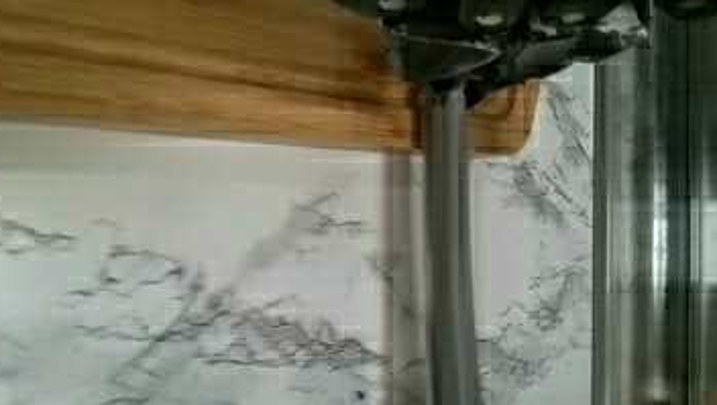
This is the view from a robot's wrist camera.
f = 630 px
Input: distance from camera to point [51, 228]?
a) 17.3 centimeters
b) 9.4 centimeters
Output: a
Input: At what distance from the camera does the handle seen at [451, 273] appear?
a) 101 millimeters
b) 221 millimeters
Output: b
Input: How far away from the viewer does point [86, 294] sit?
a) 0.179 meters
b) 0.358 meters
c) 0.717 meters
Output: a
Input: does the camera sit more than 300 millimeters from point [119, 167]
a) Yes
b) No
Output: b
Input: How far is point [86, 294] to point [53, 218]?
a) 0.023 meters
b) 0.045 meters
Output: a
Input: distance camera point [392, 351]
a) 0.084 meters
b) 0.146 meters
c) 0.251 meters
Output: c
